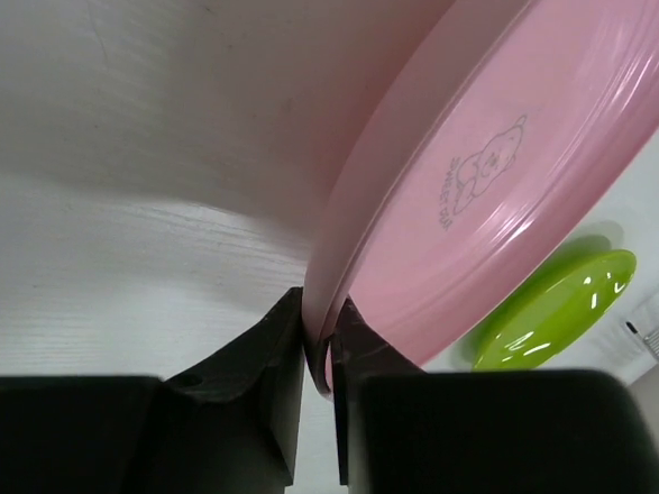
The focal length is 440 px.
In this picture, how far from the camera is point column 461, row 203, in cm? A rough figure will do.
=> 18 cm
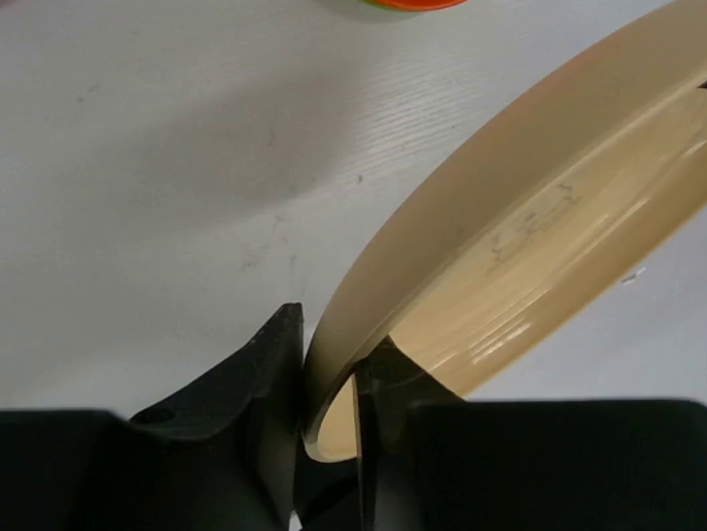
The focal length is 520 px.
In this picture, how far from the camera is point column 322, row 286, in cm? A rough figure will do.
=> 36 cm
